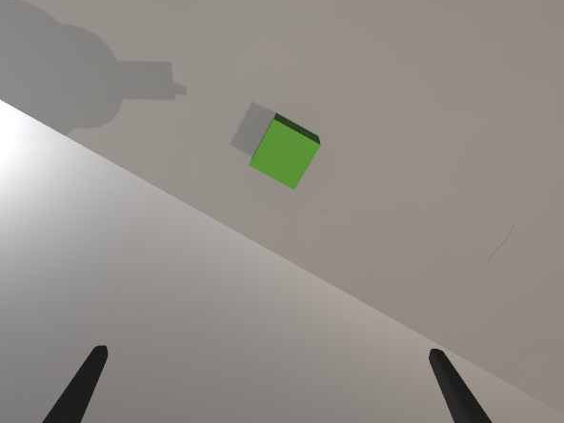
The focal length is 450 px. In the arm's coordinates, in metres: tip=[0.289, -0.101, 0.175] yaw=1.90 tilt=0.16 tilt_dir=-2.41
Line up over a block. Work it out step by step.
Block: pixel (285, 151)
Going straight down, the gripper lands at: (286, 173)
Error right in the image ~ -0.001 m
Error up in the image ~ 0.013 m
Image right, in the arm's axes = (cos(yaw), sin(yaw)) = (cos(1.90), sin(1.90)) = (-0.323, 0.946)
Image up, in the arm's axes = (-sin(yaw), cos(yaw)) = (-0.946, -0.323)
Move = error right * image right + error up * image up = -0.001 * (-0.323, 0.946) + 0.013 * (-0.946, -0.323) = (-0.012, -0.005) m
Target = tip + move = (0.289, -0.101) + (-0.012, -0.005) = (0.277, -0.106) m
Length of the move = sqrt((-0.012)**2 + (-0.005)**2) = 0.013 m
Lined up to begin with (within 0.02 m)? 0.013 < 0.02, so yes
